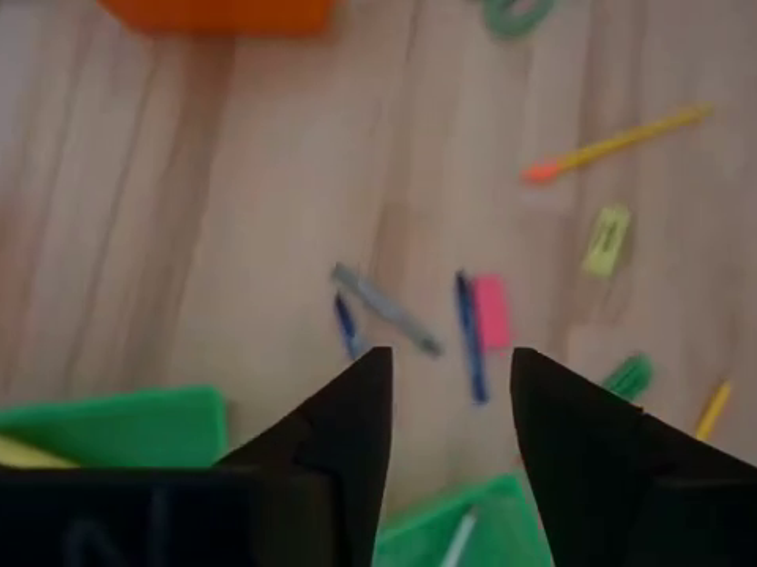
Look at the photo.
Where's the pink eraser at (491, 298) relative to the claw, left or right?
right

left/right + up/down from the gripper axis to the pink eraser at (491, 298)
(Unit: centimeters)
4.0 right, 6.8 down

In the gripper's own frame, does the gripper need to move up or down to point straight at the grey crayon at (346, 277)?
down

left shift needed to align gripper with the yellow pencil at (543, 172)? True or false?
False.

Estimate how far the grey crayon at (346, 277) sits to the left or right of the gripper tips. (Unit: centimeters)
5.5 left

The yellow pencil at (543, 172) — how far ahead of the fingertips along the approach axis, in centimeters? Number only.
27.1

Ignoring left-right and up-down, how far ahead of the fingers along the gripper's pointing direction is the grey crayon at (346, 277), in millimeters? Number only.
214

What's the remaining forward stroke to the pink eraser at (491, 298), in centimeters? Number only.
22.3

